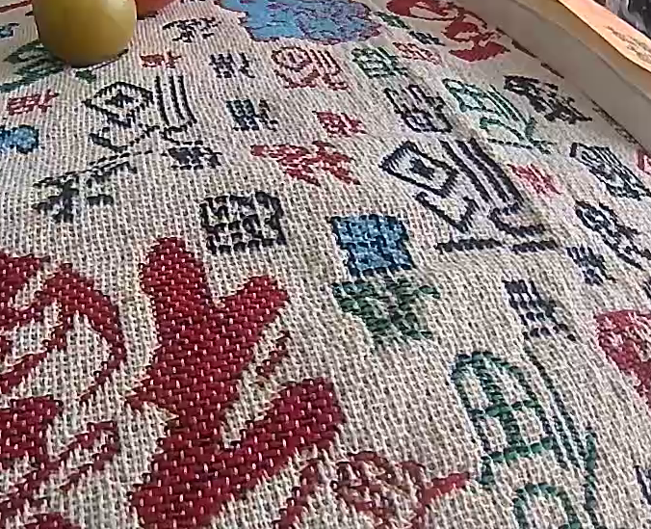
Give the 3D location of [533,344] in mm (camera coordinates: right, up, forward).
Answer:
(59, -20, 159)

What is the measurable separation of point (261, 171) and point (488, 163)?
0.302 ft

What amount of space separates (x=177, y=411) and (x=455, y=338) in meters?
0.074

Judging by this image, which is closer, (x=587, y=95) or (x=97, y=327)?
(x=97, y=327)

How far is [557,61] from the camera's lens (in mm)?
325

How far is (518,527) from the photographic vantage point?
4.61 inches

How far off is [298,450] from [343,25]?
0.258 metres

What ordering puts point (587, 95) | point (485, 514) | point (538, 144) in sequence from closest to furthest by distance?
point (485, 514) < point (538, 144) < point (587, 95)

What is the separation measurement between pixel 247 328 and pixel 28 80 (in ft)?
0.556

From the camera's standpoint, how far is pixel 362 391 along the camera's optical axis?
0.135 metres

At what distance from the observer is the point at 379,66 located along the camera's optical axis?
10.73 inches

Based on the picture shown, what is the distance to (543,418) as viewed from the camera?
14.1 centimetres

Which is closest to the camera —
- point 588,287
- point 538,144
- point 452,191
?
point 588,287

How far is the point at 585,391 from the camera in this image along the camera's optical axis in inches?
5.90

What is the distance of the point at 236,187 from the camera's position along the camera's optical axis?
17.8 centimetres

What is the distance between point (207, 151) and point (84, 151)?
4.3cm

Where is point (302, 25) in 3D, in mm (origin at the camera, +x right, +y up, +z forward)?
(-7, 131, 307)

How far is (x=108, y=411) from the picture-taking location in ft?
0.397

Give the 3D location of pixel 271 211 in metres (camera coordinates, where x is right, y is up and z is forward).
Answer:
(-0.016, 0.016, 0.175)

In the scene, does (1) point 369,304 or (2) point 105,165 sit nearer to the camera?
(1) point 369,304

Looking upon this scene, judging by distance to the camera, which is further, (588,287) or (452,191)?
(452,191)

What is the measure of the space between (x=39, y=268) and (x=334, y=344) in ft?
0.268

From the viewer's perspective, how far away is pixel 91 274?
150 mm
